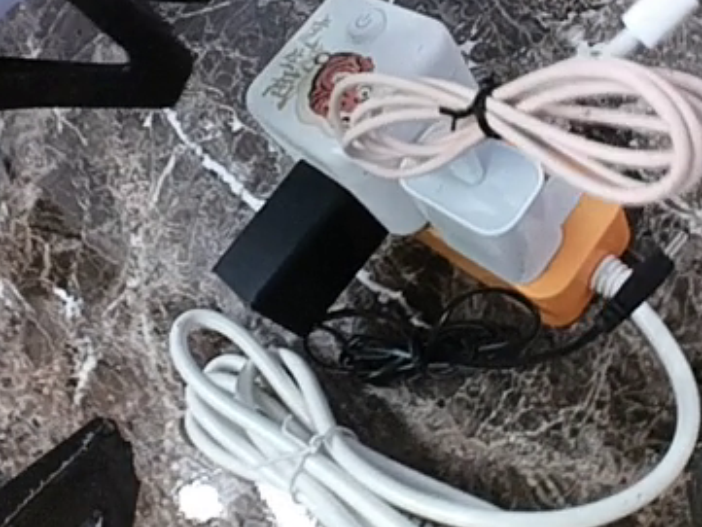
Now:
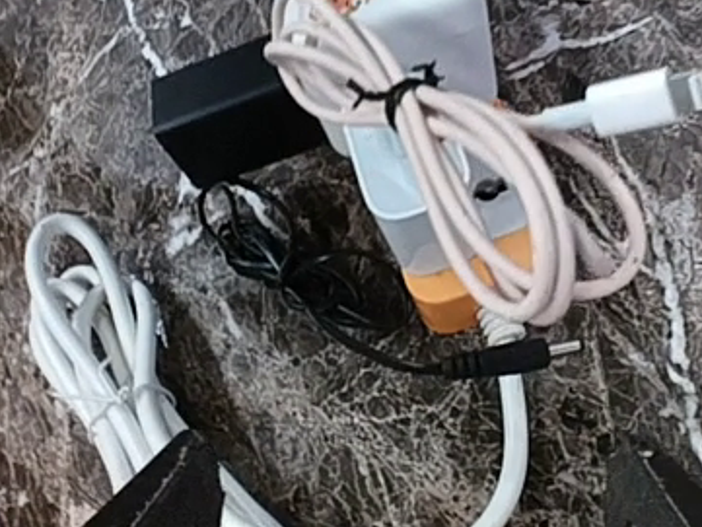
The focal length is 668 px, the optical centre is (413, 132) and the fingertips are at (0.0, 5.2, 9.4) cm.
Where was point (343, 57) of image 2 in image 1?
[413, 106]
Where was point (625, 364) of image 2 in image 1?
out of view
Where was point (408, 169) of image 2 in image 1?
[484, 191]
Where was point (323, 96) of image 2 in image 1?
[401, 158]
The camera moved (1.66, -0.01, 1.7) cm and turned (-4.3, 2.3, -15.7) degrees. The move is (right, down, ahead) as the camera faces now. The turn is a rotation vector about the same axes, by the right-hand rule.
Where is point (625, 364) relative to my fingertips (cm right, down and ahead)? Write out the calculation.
Same point in image 1: out of view, so can't triangulate
Depth ≈ 19.9 cm
Right of the camera ≈ 6.8 cm
Down from the camera ≈ 7.5 cm
Offset = (right, down, depth) - fingertips = (6.8, 7.5, 19.9) - (0.0, 5.2, 9.4) = (6.8, 2.3, 10.5) cm
Between the fingers? no
